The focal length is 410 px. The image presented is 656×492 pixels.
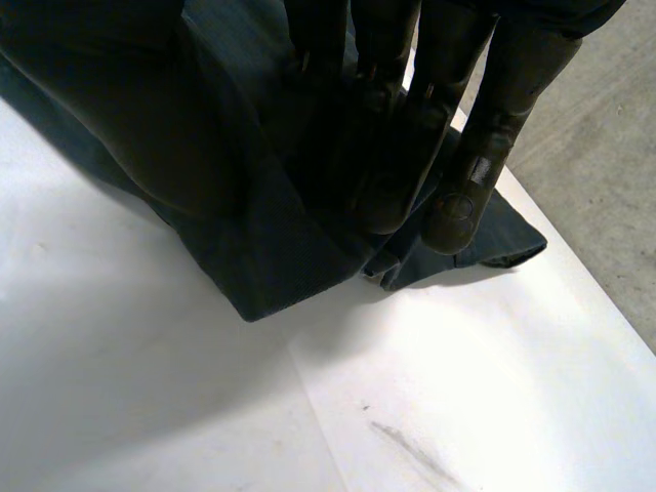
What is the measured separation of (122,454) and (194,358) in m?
0.031

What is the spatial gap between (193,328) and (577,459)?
221mm

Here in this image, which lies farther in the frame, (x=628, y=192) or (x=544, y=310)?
(x=628, y=192)

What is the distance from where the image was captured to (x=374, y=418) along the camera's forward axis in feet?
0.481

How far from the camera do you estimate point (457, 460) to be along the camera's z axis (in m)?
0.160

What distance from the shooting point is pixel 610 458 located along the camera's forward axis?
24.2cm

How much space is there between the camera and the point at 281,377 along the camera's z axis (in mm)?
132

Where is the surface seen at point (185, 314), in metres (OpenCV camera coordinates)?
(-0.043, 0.022, 0.125)

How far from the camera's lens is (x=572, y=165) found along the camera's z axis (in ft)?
1.826

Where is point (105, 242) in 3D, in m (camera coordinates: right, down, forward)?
(-0.067, 0.000, 0.122)

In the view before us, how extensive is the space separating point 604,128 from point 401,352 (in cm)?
52.7

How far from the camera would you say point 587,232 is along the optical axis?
0.545 metres

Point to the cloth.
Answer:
(257, 267)

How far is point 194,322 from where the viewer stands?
125 mm

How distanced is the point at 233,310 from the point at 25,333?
0.058 meters

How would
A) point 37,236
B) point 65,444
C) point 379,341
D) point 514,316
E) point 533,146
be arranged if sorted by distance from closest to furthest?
point 65,444 → point 37,236 → point 379,341 → point 514,316 → point 533,146

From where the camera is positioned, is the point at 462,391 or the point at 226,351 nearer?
the point at 226,351

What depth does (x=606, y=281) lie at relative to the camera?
1.738 feet
